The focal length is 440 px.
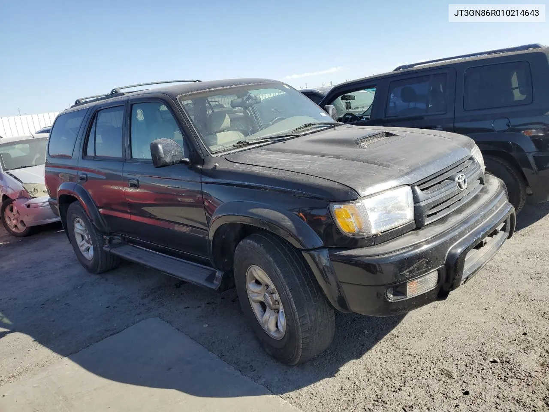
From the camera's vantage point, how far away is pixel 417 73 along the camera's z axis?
5.29m

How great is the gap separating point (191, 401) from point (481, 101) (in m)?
4.17

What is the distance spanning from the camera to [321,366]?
9.81ft

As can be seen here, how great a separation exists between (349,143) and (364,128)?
68 centimetres

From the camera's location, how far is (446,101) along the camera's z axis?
504 centimetres

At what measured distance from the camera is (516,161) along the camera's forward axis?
4574mm

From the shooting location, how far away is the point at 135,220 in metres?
4.33

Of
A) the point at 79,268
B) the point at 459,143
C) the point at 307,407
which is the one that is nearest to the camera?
the point at 307,407

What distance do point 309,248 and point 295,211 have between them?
244 millimetres

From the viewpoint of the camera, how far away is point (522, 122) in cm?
449

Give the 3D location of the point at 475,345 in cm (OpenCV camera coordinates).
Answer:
(132, 92, 292)

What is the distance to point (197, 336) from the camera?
357 cm

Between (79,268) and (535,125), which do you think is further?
(79,268)

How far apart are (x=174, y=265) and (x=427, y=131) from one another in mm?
2464

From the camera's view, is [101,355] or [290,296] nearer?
[290,296]

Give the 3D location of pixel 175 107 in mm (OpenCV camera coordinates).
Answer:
(-826, -823, 3699)

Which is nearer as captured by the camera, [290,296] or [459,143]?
[290,296]

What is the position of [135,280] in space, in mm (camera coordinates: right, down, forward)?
(-1572, 843, 5016)

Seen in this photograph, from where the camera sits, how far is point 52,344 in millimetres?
3793

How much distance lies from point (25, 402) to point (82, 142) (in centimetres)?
297

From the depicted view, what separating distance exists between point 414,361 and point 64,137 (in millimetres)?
4828

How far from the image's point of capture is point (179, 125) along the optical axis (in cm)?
363

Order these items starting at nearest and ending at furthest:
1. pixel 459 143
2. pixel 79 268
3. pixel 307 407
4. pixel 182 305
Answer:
1. pixel 307 407
2. pixel 459 143
3. pixel 182 305
4. pixel 79 268
